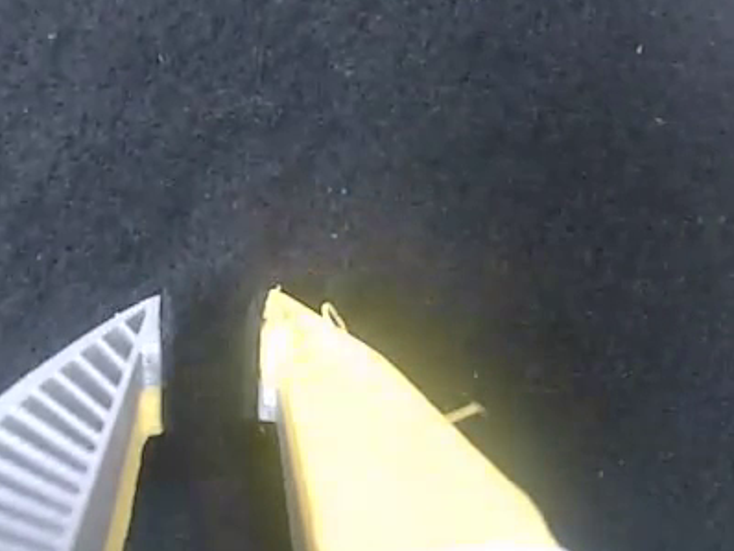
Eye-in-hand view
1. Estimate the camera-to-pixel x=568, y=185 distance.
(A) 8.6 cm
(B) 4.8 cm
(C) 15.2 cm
(C)
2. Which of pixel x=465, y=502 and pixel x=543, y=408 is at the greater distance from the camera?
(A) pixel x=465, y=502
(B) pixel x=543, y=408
(B)
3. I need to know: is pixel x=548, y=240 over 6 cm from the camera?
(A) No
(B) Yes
(B)
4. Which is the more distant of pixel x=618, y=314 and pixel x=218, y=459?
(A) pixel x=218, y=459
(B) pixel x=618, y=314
(B)
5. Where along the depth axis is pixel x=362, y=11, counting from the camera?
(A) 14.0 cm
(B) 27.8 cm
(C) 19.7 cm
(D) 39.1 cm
(A)
